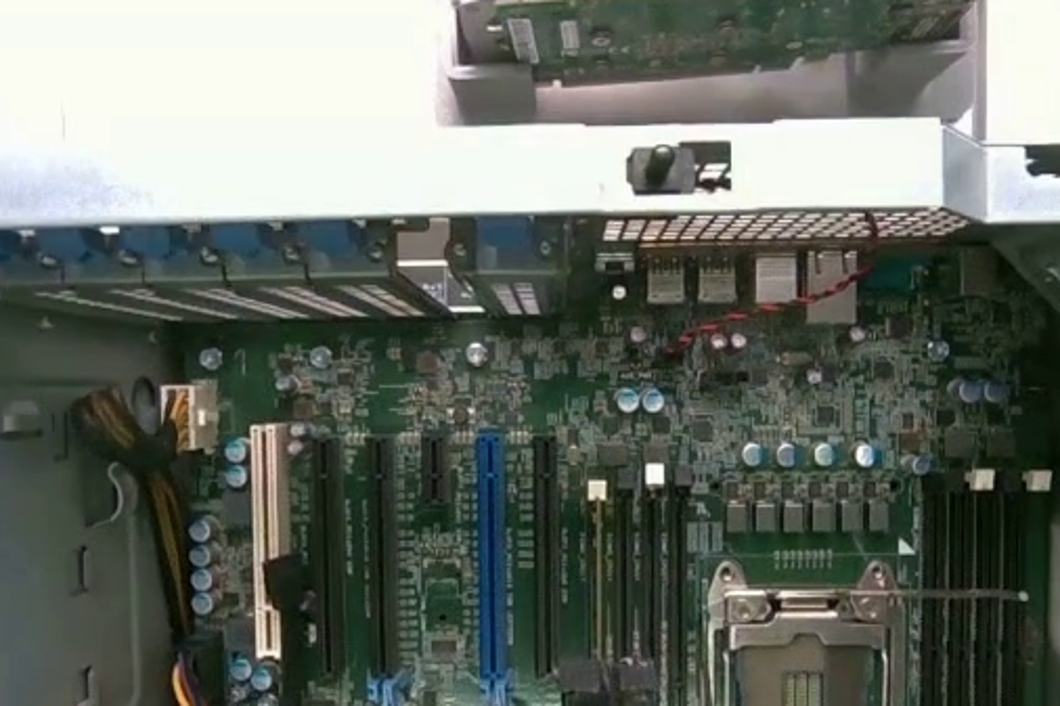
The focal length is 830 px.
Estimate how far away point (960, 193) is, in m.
0.160
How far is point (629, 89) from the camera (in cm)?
31.6
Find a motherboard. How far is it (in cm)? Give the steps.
Location: (778, 510)
Opposite edges: (189, 536), (1040, 536)
Apparent size = 1040 - 189 = 851 px
Actual size: about 31.8 cm
Distance = focal length * actual size / apparent size = 830 * 31.8 / 851 = 31.0 cm
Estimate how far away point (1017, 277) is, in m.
0.303
